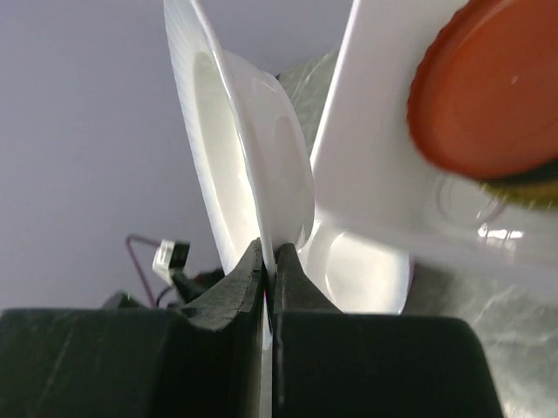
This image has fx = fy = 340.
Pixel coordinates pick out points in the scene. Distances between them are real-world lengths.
Straight-line distance, the spot at [239, 162] to the spot at [163, 77]: 24.0 in.
The estimated distance from the spot at [520, 144] to the spot at [65, 405] is 11.5 in.
From the lens, the spot at [84, 98] is about 26.5 in away.
Out of the spot at [520, 144] and the spot at [439, 91], the one further from the camera is the spot at [439, 91].
The depth of the spot at [239, 162] is 9.3 in.
In this image, the depth of the spot at [163, 77] is roughly 29.1 in.
The z-distance from the camera to the spot at [65, 405] is 1.1 in.
The image puts the spot at [59, 104] at a depth of 25.8 in.
